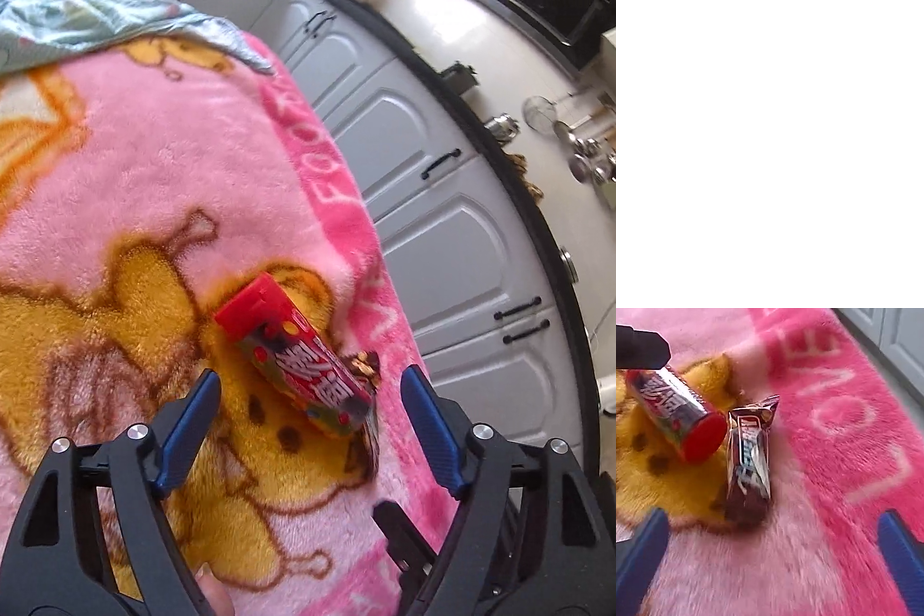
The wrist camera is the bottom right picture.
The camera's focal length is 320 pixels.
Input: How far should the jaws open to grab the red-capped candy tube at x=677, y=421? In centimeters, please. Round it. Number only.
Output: 3
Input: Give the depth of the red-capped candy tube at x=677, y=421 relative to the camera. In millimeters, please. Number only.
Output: 169
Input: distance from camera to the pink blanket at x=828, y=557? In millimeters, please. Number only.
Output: 139
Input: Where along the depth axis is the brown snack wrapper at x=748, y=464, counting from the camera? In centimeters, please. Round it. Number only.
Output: 17
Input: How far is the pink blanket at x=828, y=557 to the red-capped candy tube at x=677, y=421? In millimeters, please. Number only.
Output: 105
